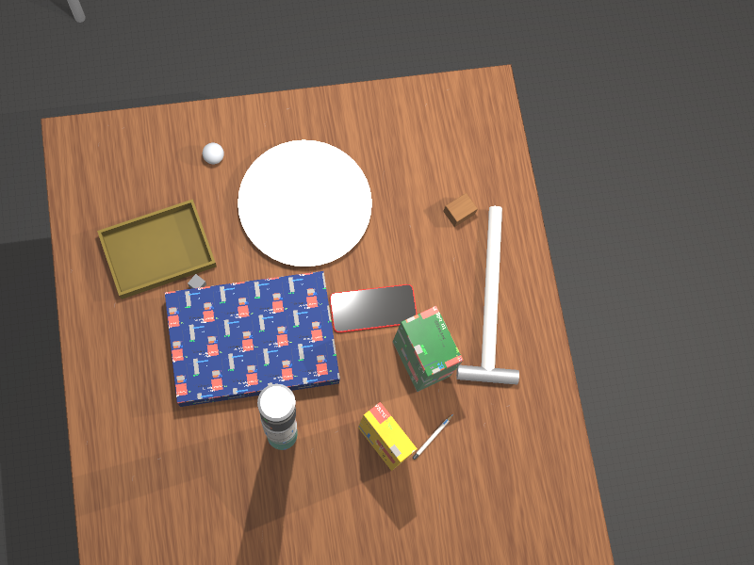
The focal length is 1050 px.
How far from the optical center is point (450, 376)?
6.232ft

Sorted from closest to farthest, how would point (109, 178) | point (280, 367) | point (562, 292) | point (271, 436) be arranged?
point (271, 436), point (280, 367), point (109, 178), point (562, 292)

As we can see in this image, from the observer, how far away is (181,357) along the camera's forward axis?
1.831m

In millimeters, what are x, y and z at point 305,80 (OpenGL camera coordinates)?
(-194, 550, -2859)

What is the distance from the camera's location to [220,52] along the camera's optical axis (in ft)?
9.392

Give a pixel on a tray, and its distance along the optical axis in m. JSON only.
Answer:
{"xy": [156, 249], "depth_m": 1.926}

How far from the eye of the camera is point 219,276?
192.4 cm

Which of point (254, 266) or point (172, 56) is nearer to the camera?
point (254, 266)

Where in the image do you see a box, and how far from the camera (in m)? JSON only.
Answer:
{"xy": [385, 436], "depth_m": 1.697}

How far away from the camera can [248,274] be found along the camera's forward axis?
192.9 centimetres

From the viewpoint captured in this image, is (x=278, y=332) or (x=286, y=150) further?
(x=286, y=150)

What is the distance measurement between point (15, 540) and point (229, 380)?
1013 millimetres

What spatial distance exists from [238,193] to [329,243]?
192mm

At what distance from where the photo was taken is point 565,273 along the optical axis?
277.1cm

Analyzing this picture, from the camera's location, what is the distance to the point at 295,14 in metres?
2.907

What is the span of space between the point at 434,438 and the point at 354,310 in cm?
27.2

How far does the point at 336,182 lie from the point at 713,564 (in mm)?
1416

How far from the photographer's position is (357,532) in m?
1.826

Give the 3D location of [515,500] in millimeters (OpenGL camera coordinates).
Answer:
(244, -386, -1858)
